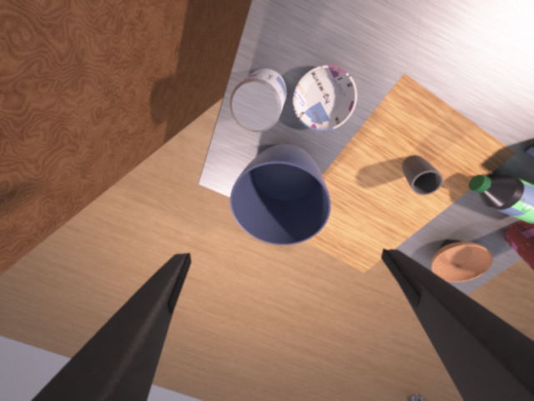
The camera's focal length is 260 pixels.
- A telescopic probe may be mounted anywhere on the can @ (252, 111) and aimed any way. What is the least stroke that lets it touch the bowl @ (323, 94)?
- 1.3 cm.
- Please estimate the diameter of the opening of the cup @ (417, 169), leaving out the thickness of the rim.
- 4.2 cm.
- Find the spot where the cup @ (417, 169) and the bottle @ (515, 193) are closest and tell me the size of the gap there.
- 7.7 cm.
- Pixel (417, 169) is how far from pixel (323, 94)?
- 20.3 cm.
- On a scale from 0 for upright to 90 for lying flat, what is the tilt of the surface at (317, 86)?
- 90°.
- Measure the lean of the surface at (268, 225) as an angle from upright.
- 8°.
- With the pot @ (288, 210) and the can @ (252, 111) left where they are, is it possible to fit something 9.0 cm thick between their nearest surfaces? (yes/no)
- No.
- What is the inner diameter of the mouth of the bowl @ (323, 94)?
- 9.6 cm.
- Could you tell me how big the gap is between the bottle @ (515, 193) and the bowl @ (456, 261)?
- 8.2 cm.
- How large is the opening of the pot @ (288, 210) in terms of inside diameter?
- 16.5 cm.
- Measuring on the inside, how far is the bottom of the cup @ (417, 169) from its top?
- 6.8 cm.
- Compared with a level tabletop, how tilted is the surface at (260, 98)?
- 0°.
